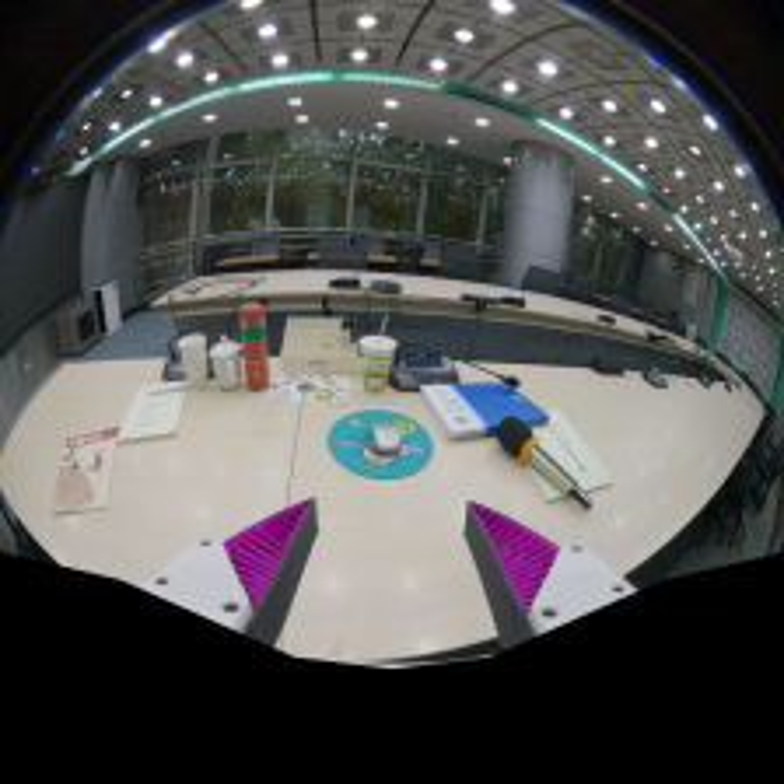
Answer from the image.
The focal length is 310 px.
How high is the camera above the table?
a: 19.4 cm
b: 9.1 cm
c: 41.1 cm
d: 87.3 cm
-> c
